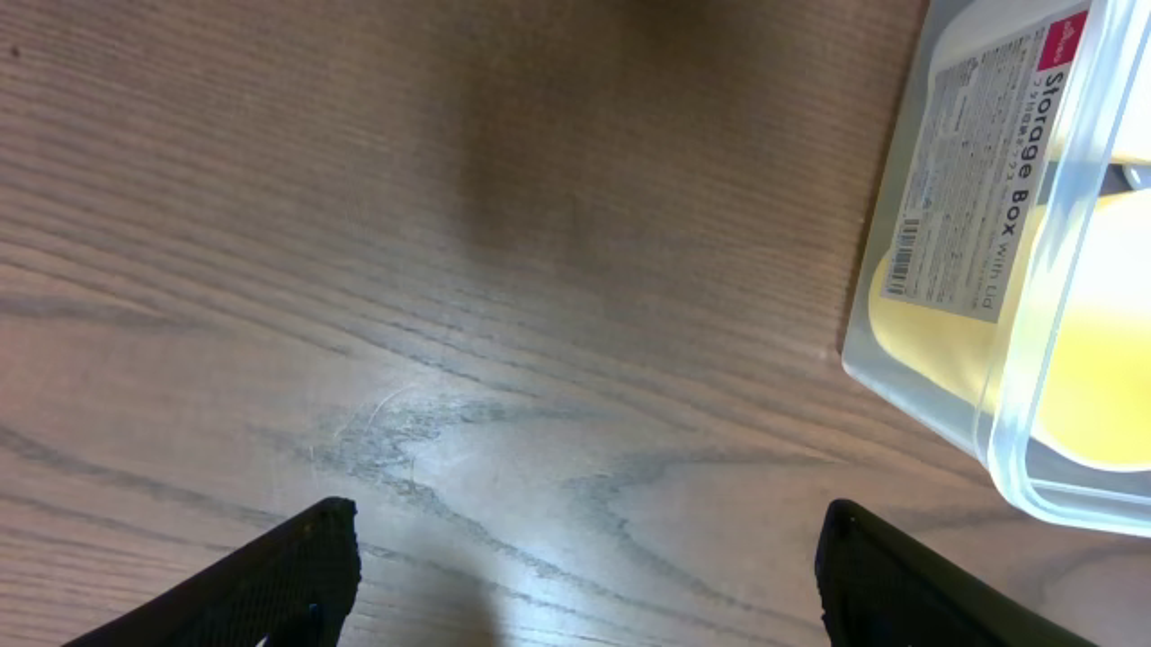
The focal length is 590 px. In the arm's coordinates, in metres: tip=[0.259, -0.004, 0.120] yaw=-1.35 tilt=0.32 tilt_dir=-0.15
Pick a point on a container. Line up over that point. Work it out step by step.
Container: pixel (997, 342)
Where the gripper would land: (547, 363)
Error right in the image ≈ 0.100 m
Error up in the image ≈ 0.025 m
Image right, in the arm's axes = (cos(yaw), sin(yaw)) = (cos(-1.35), sin(-1.35)) = (0.219, -0.976)
Image up, in the arm's axes = (-sin(yaw), cos(yaw)) = (0.976, 0.219)
Move = error right * image right + error up * image up = 0.100 * (0.219, -0.976) + 0.025 * (0.976, 0.219) = (0.046, -0.092) m
Goal = tip + move = (0.259, -0.004) + (0.046, -0.092) = (0.305, -0.096) m
Distance to move = sqrt(0.046^2 + (-0.092)^2) = 0.103 m
Already lined up (within 0.02 m)? 0.103 >= 0.02, so no
